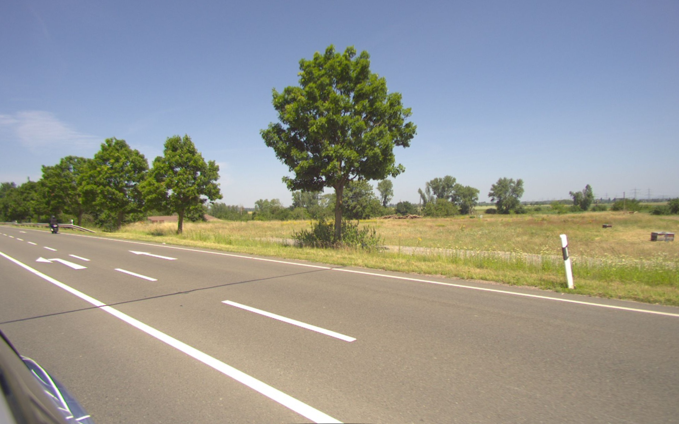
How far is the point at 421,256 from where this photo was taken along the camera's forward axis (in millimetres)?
11255

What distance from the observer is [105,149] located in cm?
3509

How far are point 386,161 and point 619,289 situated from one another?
8.59 m

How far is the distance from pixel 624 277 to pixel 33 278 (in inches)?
545

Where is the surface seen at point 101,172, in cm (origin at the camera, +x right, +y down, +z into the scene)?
(-2239, -357, 3393)

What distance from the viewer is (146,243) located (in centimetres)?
2065

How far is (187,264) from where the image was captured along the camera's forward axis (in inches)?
430

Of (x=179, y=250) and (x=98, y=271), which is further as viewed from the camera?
(x=179, y=250)

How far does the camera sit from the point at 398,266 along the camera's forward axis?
31.8 ft

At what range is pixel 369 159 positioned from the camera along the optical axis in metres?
13.9

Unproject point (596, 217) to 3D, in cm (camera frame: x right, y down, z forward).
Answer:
(2854, 69, 3841)

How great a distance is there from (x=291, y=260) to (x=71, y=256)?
8929 millimetres

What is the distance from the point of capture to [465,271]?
8.65 m

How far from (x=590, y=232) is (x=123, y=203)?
4314 cm

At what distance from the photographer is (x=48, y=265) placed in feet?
36.4

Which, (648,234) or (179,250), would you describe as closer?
(179,250)

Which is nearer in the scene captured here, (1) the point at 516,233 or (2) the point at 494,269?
(2) the point at 494,269

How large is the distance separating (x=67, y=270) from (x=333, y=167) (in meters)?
8.74

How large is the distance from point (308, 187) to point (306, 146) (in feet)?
5.79

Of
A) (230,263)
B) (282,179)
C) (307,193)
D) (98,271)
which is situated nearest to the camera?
(98,271)

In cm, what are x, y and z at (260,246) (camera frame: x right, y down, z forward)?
(-349, 162, 1674)

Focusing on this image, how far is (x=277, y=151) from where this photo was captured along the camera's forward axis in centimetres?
1549

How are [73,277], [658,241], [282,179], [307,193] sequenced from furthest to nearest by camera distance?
[658,241] > [307,193] > [282,179] > [73,277]
